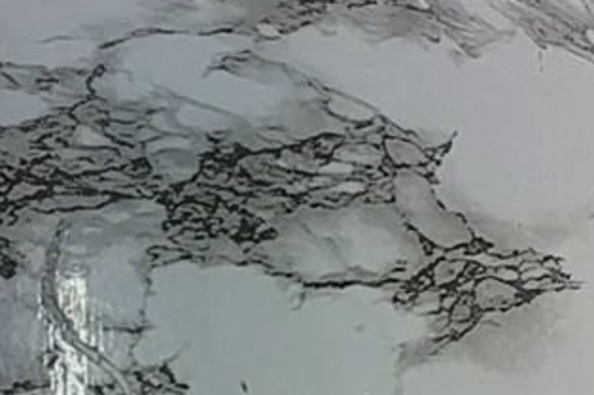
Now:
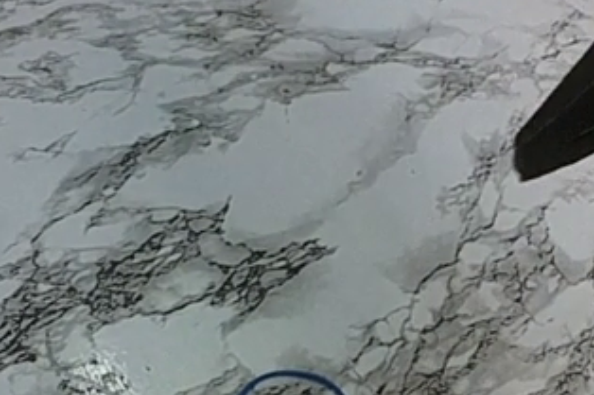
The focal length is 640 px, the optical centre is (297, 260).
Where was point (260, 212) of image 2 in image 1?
[493, 178]
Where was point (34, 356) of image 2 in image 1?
[14, 267]
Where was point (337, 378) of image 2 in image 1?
out of view
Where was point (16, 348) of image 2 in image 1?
out of view
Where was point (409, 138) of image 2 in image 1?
out of view
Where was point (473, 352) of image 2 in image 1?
out of view
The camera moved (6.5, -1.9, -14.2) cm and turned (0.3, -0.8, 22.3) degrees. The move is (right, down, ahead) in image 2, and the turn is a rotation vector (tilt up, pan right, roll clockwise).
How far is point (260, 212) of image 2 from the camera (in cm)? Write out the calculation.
In image 1: (493, 178)
Lens distortion: too large to triangulate
Depth by eye ≈ 31.9 cm
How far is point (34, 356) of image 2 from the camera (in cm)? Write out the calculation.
In image 1: (14, 267)
Lens distortion: too large to triangulate
Depth by eye ≈ 25.2 cm
